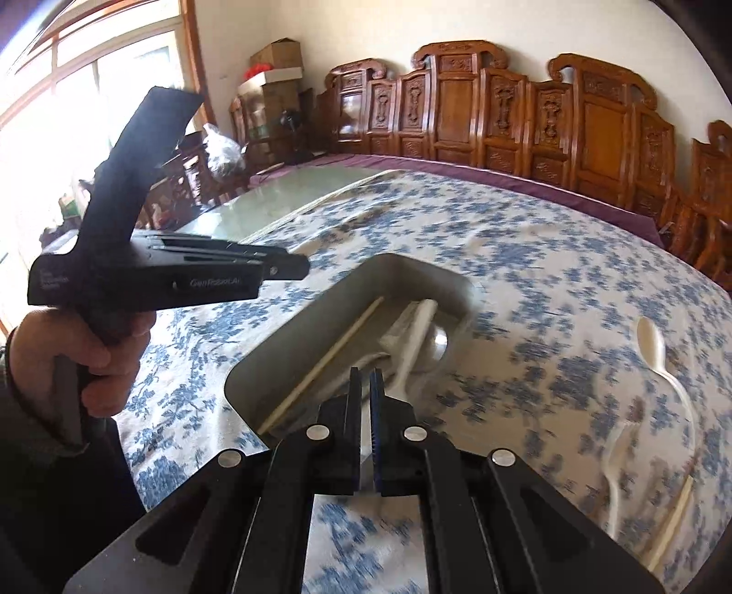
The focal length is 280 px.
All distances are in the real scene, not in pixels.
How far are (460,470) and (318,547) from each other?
0.491 ft

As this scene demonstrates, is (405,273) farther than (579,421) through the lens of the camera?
Yes

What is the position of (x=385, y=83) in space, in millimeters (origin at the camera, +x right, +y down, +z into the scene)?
(121, -1277, 1218)

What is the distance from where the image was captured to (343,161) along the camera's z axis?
1.43 meters

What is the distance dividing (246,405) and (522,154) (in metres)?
1.31

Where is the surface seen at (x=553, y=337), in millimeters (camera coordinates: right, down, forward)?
(192, 30, 239)

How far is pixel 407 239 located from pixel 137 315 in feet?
1.19

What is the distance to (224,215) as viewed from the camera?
2.182ft

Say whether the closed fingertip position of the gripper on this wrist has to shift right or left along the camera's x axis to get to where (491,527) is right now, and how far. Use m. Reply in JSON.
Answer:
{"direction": "right", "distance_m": 0.032}

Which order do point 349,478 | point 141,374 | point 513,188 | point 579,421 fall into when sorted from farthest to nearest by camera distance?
point 513,188 > point 141,374 > point 579,421 > point 349,478

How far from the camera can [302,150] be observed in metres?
1.65

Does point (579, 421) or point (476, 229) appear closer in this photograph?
point (579, 421)

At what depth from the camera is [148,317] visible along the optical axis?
125 millimetres

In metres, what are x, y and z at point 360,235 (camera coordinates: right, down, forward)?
(-0.007, -0.117, 0.441)

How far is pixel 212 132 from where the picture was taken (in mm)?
1520

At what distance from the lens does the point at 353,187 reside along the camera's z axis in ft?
2.05

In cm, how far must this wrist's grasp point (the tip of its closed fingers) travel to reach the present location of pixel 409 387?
10.7

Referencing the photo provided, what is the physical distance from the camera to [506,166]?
1.02 meters

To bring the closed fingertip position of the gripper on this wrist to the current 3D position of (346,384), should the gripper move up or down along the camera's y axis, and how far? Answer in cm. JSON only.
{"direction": "down", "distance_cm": 2.9}

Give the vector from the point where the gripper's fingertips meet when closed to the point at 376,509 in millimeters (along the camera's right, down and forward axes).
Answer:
(7, 100, 26)

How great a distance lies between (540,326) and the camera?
0.25 meters

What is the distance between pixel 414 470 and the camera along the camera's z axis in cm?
6.8

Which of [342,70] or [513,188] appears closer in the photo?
[513,188]

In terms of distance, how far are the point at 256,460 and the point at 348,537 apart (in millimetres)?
130

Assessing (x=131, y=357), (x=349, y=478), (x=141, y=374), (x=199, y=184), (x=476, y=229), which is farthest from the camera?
(x=199, y=184)

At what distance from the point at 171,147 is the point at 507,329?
299mm

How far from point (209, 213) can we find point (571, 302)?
2.927 feet
